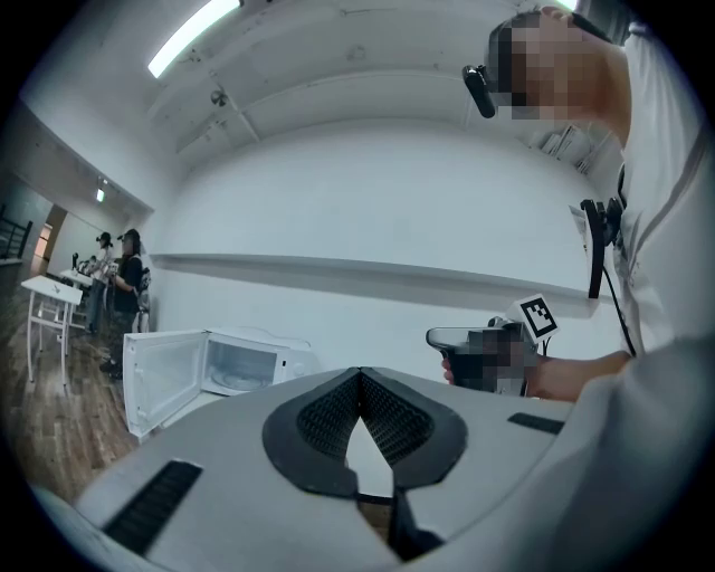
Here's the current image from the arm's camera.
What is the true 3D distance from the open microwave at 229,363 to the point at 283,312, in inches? 17.4 inches.
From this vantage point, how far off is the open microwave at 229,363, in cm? 69.8 centimetres.
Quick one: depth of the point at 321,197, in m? 1.038 metres.
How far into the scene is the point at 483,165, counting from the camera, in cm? 95.4 centimetres.
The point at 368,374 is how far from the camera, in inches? 3.8 inches.
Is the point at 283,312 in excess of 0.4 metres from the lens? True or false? True.
